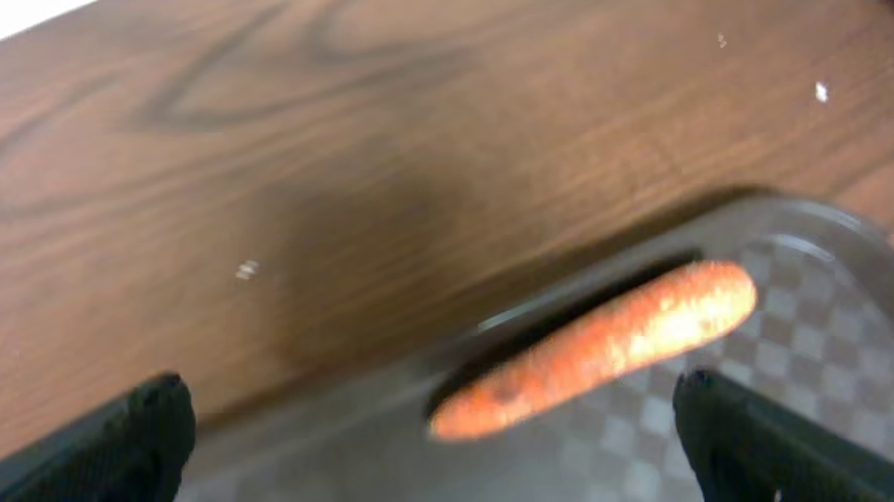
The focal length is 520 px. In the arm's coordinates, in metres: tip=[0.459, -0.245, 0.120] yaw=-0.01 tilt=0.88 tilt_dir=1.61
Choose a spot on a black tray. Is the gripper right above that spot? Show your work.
Black tray: at (832, 349)
Spot straight below the gripper: (443, 424)
Offset right in the image ~ 0.158 m
Offset up in the image ~ 0.030 m
Image right, in the arm's axes = (cos(yaw), sin(yaw)) = (cos(-0.01), sin(-0.01)) = (1.000, -0.010)
Image up, in the arm's axes = (-sin(yaw), cos(yaw)) = (0.010, 1.000)
Move = offset right * image right + offset up * image up = 0.158 * (1.000, -0.010) + 0.030 * (0.010, 1.000) = (0.158, 0.028) m
Goal = tip + move = (0.459, -0.245) + (0.158, 0.028) = (0.617, -0.217) m
Length of the move = sqrt(0.158**2 + 0.028**2) = 0.160 m
Lined up (within 0.02 m)? 0.160 >= 0.02, so no
